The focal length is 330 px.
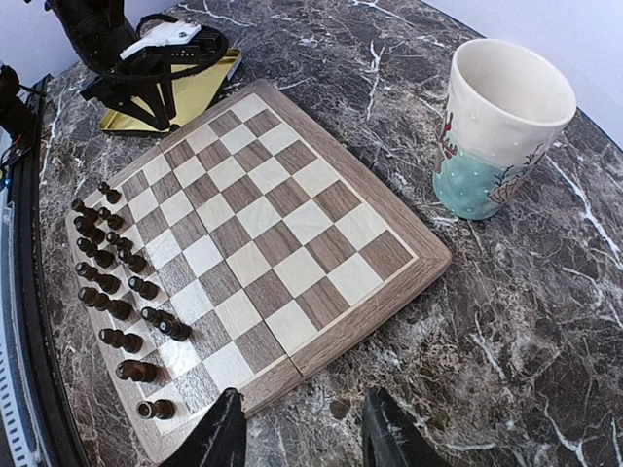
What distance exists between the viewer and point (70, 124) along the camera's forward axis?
0.448 meters

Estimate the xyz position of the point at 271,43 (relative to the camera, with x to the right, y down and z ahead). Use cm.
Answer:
(-4.7, -28.9, 44.7)

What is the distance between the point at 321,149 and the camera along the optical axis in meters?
0.299

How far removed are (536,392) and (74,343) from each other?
0.433m

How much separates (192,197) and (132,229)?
0.069m

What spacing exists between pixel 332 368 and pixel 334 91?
1.003 feet

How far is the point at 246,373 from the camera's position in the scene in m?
0.225

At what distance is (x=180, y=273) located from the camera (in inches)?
10.54

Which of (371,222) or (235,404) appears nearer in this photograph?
(235,404)

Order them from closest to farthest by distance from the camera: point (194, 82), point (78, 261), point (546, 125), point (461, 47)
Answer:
point (546, 125)
point (461, 47)
point (78, 261)
point (194, 82)

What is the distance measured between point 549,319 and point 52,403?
48.7 centimetres

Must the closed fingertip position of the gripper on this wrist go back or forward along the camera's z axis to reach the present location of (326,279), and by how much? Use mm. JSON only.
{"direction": "forward", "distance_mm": 153}

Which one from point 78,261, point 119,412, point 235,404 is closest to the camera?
point 235,404

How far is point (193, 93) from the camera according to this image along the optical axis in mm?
412

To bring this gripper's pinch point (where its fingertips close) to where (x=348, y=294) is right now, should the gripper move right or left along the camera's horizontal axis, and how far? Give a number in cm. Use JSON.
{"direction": "right", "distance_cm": 3.3}

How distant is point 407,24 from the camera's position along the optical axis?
1.428 ft

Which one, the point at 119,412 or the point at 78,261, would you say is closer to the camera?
the point at 119,412

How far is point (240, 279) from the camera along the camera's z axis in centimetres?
25.8

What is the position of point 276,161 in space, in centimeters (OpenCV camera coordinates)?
(-2.3, -6.6, 30.1)

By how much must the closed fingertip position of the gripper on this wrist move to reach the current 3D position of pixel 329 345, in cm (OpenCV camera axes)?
(1.9, 2.6, 13.2)

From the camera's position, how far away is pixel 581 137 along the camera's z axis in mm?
305

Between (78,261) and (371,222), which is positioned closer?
(371,222)

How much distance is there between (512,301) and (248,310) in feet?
0.721

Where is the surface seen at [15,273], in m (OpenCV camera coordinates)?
(-0.380, 0.052, 0.326)

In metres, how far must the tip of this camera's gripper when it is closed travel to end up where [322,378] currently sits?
0.159

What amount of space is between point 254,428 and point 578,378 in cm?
27.9

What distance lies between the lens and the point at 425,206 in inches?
11.56
